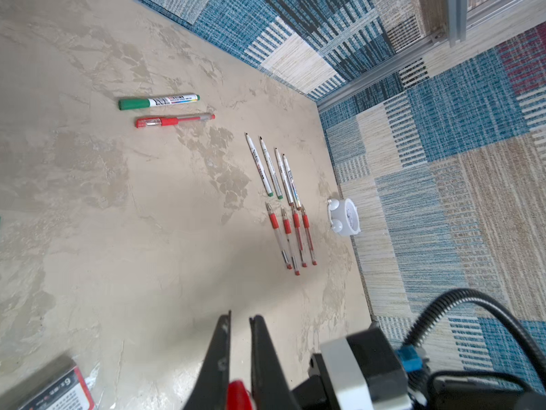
Q1. how much behind the red cap seen at column 238, row 394 is the spot at pixel column 223, row 250
1) 19.1 inches 2) 11.9 inches 3) 30.6 inches
A1. 2

Q2. depth from camera for the spot at pixel column 98, row 100
1) 9.9 inches 2) 5.7 inches 3) 1.9 inches 4) 3.3 inches
A2. 1

Q3. Please verify whether the lens is less than 9.1 inches from the spot at pixel column 314, row 28.
1) Yes 2) No
A3. 2

Q4. What's the difference between how far the spot at pixel column 291, row 112 is and how far the spot at pixel column 300, row 32 is from the camera?
1) 2.7 inches 2) 13.8 inches 3) 4.6 inches 4) 8.0 inches
A4. 3

Q5. how far the spot at pixel column 439, row 162 from the red cap seen at column 238, row 394
1) 50.9 inches 2) 20.4 inches 3) 32.2 inches
A5. 3

Q6. distance camera the spot at pixel column 442, row 246
1) 42.1 inches 2) 28.3 inches
A6. 2

Q7. I'd like the distance from the camera to the spot at pixel column 439, row 162.
1) 28.0 inches 2) 15.4 inches
A7. 1

